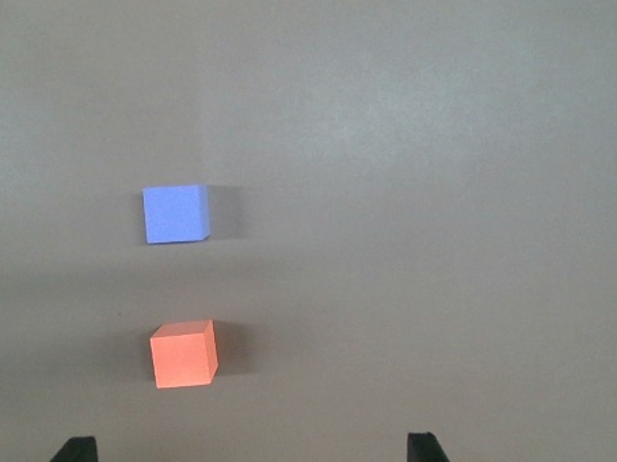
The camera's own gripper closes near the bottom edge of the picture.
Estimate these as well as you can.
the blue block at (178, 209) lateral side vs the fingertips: Left
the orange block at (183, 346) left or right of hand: Left
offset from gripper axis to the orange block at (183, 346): Left: 10.4 centimetres and down: 9.6 centimetres
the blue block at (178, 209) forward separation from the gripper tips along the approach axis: 41.6 centimetres
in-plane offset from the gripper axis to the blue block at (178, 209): Left: 10.4 centimetres and up: 5.9 centimetres
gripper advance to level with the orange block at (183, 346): 42.5 centimetres
